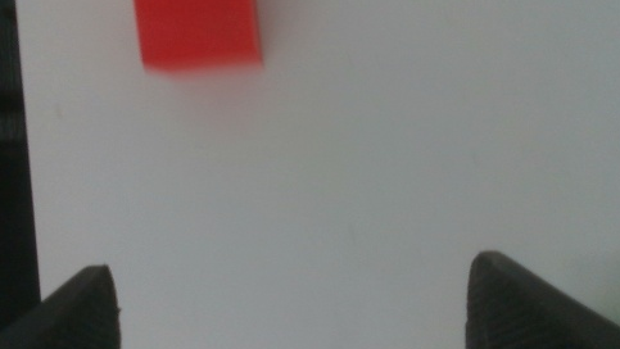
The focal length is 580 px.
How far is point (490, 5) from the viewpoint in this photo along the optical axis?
29.4 cm

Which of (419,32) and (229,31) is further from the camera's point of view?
(419,32)

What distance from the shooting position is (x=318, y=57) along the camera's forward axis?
297 millimetres

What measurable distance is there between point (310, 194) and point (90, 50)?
137mm

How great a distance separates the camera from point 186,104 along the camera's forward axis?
0.299 metres

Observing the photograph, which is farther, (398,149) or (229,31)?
(398,149)

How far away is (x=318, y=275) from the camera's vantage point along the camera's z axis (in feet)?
0.999

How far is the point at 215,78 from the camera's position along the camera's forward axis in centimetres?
29.8

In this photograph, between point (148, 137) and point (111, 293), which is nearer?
point (111, 293)

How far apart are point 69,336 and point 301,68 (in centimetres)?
22.2

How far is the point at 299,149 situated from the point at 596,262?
0.523 ft

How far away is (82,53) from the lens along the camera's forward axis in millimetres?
298

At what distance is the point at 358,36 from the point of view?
29.6cm

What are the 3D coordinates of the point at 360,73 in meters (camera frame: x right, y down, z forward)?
(0.026, -0.052, 0.297)

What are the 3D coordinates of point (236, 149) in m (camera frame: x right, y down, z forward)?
(-0.038, -0.013, 0.301)

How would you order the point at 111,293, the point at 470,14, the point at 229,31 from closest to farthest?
the point at 111,293 < the point at 229,31 < the point at 470,14

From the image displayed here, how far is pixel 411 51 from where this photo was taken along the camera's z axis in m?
0.296

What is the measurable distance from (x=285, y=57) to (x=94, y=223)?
0.133 meters

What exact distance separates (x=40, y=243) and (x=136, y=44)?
11.9cm

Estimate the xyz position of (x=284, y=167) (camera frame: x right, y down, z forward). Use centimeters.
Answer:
(-1.3, -0.4, 30.1)

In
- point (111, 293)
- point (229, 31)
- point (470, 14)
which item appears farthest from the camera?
point (470, 14)

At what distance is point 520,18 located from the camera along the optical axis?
0.295m

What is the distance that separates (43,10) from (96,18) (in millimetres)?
29
